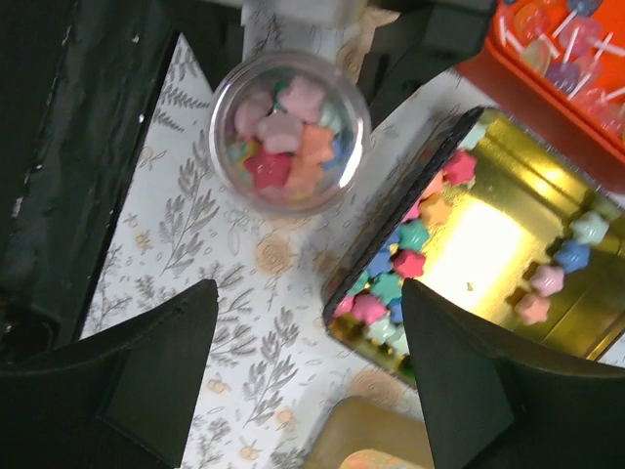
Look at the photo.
Which is the far one, point (223, 158) or point (198, 419)?
Answer:
point (198, 419)
Is point (473, 46) further away from the camera than point (580, 430)? (yes/no)
Answer:
yes
Compute the depth of point (572, 244) in camera coordinates.
Answer:
27 cm
How far away does point (547, 251) sit from the point where this was shot?
Answer:
29 cm
